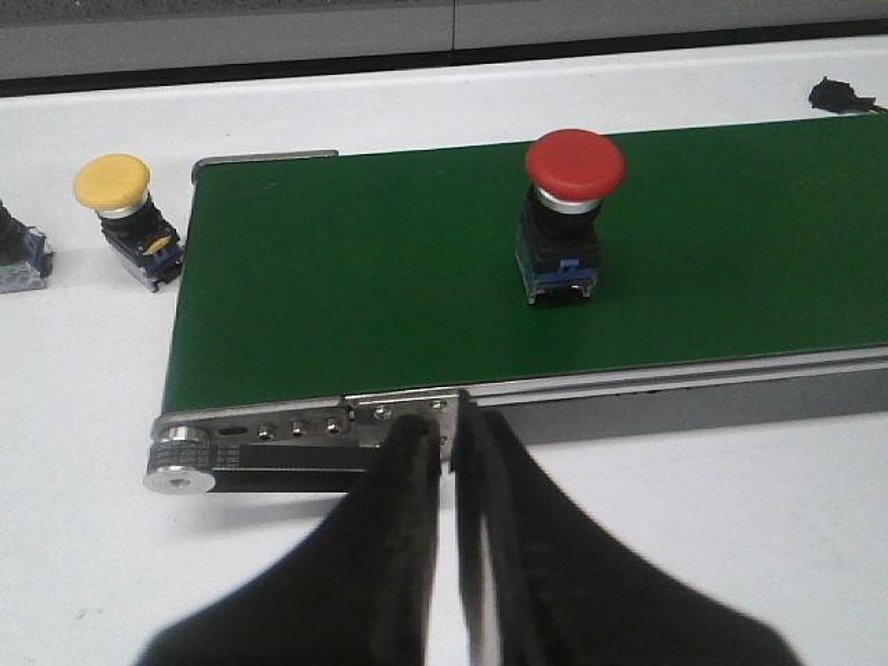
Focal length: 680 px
If the frame were rotated by one half-turn, where would the yellow button @ <113, 183> sit relative to the red button @ <577, 165>, left or right? Answer: right
If you had to point to where the yellow button @ <113, 183> is, would you point left or right of centre? Answer: left
